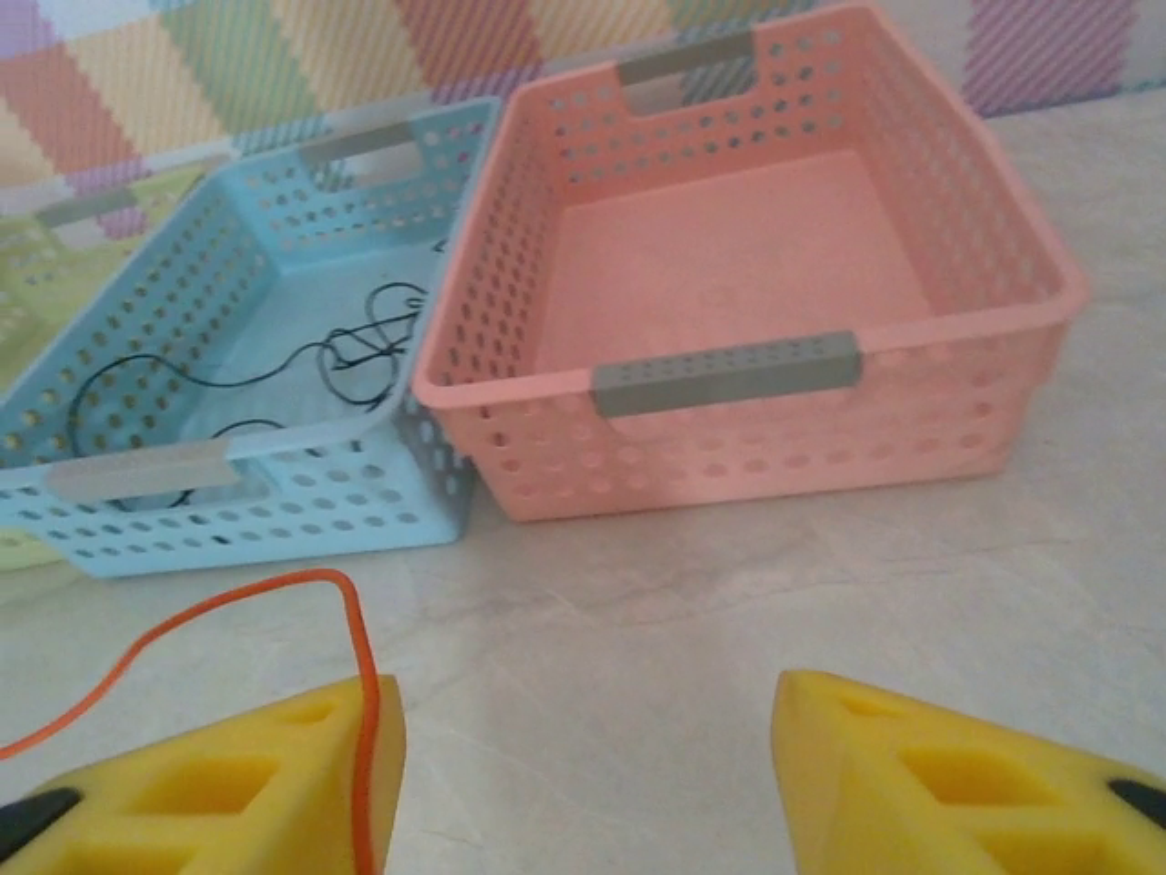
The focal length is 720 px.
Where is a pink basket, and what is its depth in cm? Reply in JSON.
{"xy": [798, 283], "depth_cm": 36.1}
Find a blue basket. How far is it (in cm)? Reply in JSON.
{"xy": [268, 263], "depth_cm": 51.2}
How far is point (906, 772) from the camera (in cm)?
6.6
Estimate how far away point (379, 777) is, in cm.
8.6
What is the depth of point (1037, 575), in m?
0.231
